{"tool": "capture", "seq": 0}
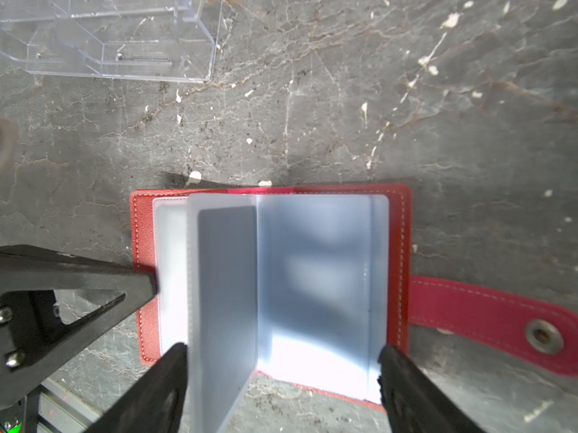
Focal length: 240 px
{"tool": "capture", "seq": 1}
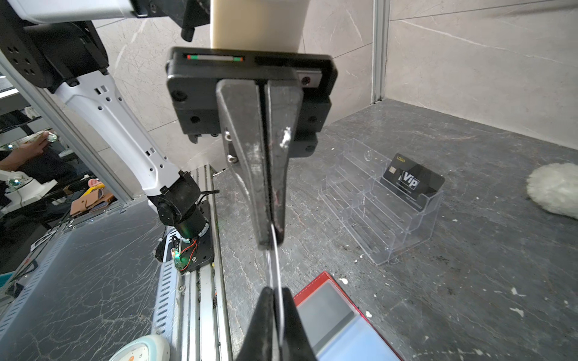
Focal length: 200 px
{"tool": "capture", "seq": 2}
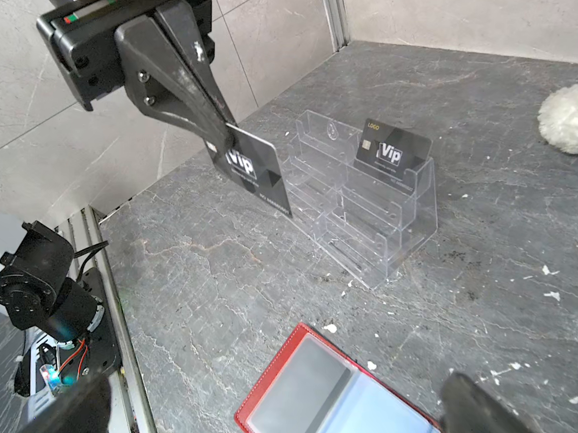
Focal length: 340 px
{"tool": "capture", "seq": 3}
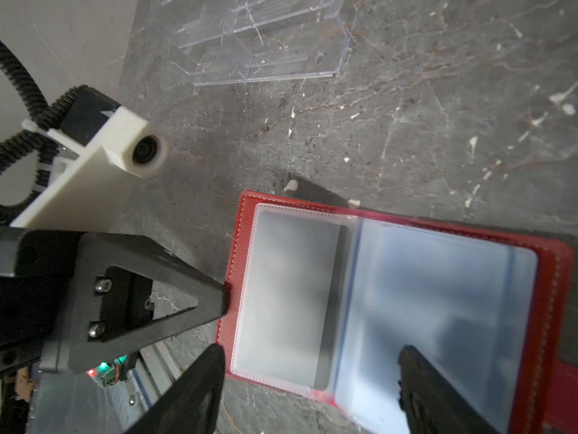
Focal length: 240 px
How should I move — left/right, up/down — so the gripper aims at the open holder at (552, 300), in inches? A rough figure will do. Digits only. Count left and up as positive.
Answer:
[-4, +1]
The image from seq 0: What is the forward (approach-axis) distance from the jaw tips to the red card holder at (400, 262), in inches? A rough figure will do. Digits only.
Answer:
1
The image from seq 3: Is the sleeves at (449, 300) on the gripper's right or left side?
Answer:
right
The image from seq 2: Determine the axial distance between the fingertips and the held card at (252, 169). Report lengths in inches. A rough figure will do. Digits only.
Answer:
5
